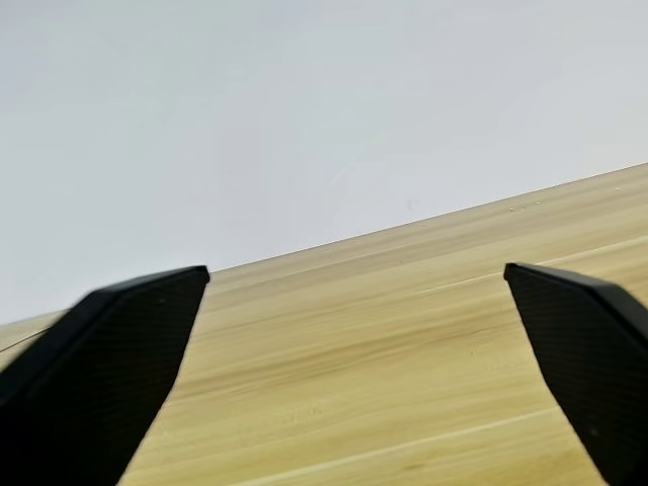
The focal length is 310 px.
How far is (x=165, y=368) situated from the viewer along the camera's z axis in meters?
0.074

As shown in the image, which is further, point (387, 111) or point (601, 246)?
point (387, 111)

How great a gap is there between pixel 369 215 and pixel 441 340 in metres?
0.325

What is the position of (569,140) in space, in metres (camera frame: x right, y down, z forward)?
(0.409, -0.205, 0.530)

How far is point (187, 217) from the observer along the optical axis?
53.6 centimetres

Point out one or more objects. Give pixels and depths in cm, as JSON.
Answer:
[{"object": "pale wall", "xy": [305, 101], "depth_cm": 48.8}]

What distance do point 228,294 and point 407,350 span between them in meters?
0.335

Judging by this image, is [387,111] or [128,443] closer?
[128,443]

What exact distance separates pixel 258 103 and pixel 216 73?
75mm

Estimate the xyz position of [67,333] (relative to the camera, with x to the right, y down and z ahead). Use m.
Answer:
(-0.044, 0.012, 0.051)

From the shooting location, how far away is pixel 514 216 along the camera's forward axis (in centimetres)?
52.1

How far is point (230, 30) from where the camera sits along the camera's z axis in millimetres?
455

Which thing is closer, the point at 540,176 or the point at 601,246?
the point at 601,246

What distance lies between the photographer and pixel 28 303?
569 millimetres

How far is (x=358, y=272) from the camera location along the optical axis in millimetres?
459

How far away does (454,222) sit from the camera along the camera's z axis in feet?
1.816

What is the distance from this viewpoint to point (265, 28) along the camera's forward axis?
456 millimetres

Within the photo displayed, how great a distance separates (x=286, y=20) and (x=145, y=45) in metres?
0.215
